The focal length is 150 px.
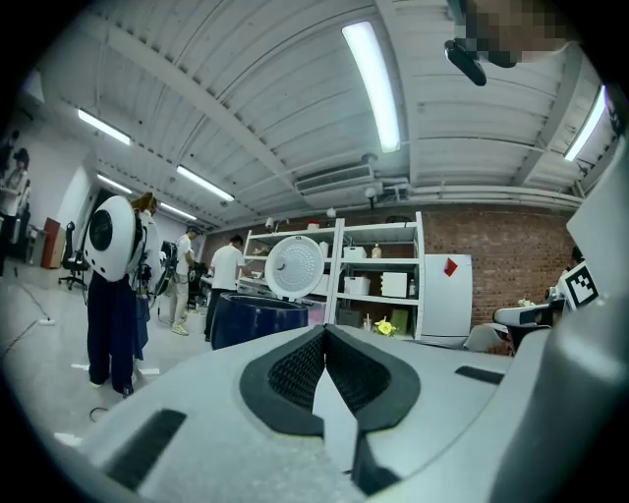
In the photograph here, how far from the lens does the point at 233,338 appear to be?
27.7cm

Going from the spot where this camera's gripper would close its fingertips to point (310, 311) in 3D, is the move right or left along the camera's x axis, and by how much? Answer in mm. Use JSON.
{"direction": "left", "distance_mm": 130}

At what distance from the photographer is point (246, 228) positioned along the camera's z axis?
13.236 ft

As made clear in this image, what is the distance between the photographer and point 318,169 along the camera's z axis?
87.89 inches

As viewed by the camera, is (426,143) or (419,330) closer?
(419,330)

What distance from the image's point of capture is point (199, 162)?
6.767 feet

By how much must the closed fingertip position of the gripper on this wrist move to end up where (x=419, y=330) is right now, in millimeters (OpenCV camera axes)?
(942, 709, 1065)

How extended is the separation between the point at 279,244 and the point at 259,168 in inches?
91.99

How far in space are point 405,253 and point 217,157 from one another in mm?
3428

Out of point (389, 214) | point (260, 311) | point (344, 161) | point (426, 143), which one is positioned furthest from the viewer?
point (389, 214)

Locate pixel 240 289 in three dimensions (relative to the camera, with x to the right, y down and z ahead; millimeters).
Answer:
(-1463, 696, 2491)

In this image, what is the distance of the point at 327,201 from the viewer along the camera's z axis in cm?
256.1

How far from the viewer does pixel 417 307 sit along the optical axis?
148.3 centimetres

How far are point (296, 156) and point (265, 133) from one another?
561mm

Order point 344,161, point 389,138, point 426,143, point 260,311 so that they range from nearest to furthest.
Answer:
1. point 260,311
2. point 389,138
3. point 426,143
4. point 344,161

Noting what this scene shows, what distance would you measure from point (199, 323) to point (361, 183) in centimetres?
329.4

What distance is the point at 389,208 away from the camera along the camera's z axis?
2325 mm

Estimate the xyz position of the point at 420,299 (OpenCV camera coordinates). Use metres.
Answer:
(0.975, 0.467, 1.257)

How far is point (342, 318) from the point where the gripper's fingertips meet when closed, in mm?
1666

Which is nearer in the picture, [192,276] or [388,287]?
[388,287]

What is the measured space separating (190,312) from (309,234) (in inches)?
88.40

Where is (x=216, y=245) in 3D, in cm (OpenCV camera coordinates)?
(-364.7, -22.4, 462.8)

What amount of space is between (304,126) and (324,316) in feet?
7.62

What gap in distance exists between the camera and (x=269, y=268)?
2.039 ft

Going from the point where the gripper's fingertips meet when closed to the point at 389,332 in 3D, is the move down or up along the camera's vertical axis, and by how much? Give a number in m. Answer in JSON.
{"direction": "down", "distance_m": 0.301}

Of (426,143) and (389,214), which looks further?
(389,214)

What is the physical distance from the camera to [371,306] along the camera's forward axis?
2.01 metres
